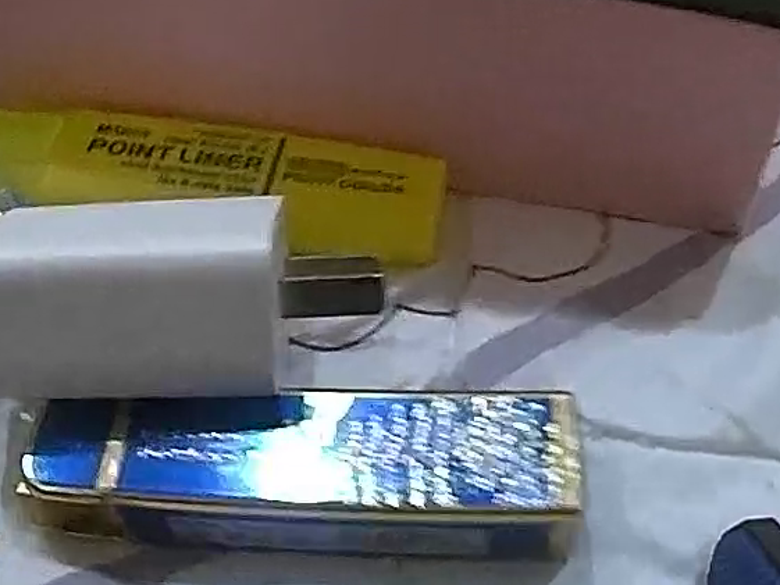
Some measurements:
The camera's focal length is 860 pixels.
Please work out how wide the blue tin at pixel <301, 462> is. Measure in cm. 2.2 cm.
